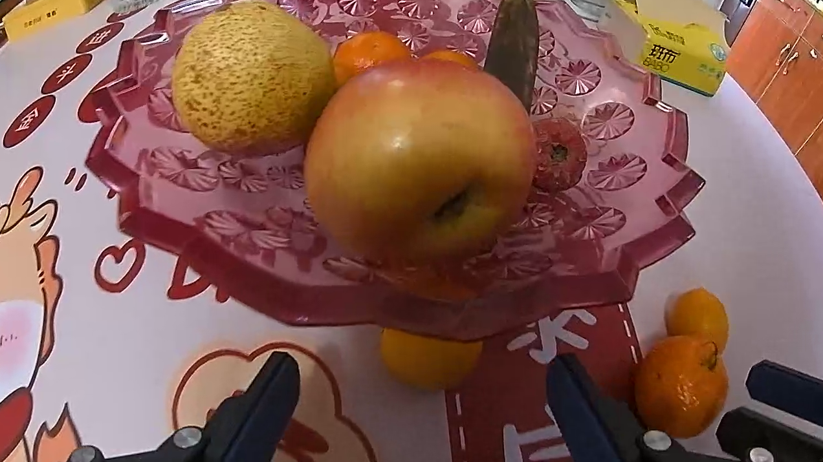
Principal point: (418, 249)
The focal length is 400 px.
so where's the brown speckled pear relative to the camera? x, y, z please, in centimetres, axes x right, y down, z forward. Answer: (-5.2, -5.6, 11.0)
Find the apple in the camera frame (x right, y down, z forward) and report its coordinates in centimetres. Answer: (0.0, -2.3, 8.6)
